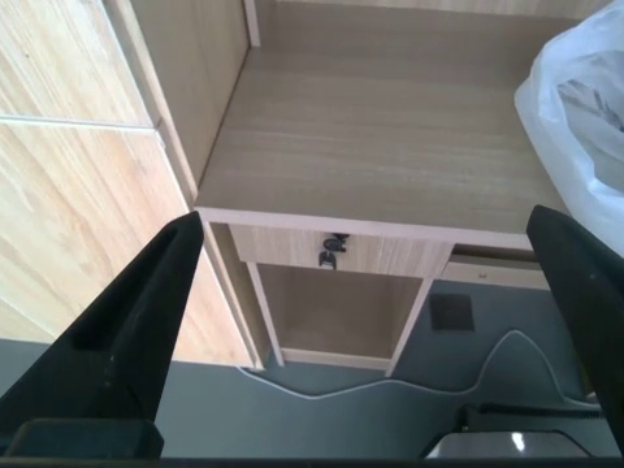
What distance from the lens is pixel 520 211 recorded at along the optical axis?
0.496 metres

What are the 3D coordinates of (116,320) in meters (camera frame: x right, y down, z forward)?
(-0.041, 0.018, 0.092)

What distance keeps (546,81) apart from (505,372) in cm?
81.7

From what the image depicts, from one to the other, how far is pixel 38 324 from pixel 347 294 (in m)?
0.696

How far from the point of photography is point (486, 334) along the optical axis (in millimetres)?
1136

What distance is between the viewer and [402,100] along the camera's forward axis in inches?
24.03

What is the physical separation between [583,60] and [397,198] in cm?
33.7

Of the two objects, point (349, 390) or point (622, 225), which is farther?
point (349, 390)

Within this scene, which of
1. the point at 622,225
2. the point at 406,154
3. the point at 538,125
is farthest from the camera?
the point at 406,154

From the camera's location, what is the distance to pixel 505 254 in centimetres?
57.6

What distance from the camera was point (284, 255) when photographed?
597 millimetres

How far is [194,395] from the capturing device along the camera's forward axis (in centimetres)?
107.0

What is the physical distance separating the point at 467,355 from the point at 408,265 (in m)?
0.648

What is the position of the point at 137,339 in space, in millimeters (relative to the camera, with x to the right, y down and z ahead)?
(-36, 22, 88)

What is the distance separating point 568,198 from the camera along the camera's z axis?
1.482ft

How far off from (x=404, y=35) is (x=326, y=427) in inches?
33.56

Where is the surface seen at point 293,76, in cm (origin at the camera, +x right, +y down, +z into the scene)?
(-2.7, -23.3, 64.2)

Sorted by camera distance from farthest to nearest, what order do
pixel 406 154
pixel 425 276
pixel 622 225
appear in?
pixel 425 276 > pixel 406 154 > pixel 622 225

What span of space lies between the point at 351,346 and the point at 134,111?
760 millimetres

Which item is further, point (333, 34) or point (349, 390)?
point (349, 390)

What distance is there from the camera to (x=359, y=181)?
0.522 meters

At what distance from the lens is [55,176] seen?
501 millimetres

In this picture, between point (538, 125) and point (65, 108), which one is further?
point (538, 125)
